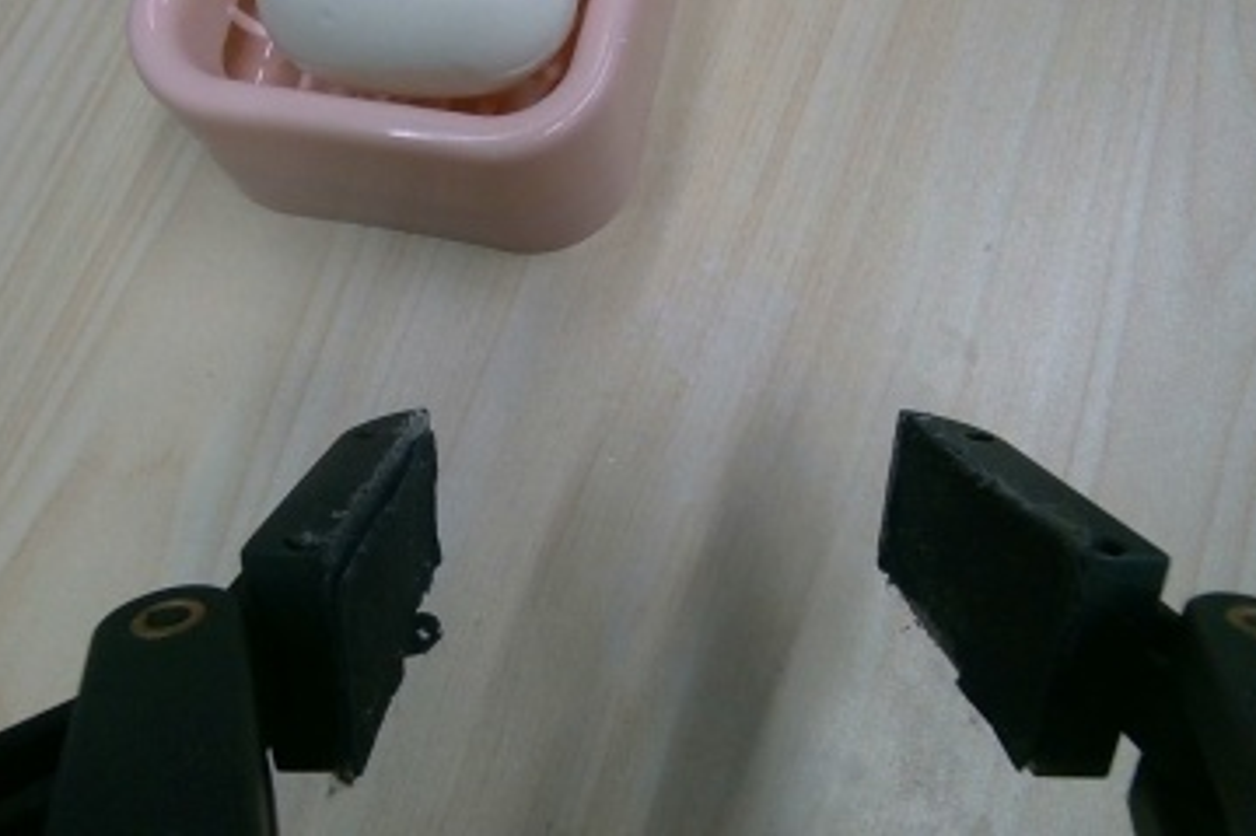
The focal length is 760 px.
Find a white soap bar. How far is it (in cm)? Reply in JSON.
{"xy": [432, 47], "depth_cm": 11.4}
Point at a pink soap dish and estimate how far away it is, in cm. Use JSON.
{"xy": [505, 169], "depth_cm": 12.0}
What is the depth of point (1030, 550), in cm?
7.2
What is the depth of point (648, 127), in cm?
15.1
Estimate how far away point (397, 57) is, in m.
0.12
